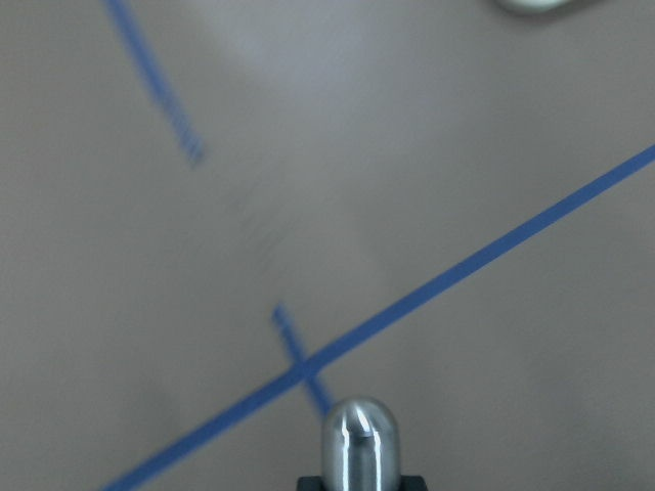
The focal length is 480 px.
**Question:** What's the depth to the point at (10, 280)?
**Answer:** I'd estimate 28.9 centimetres.

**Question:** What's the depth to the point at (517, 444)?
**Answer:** I'd estimate 27.9 centimetres.

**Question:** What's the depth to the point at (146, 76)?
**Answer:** I'd estimate 33.7 centimetres.

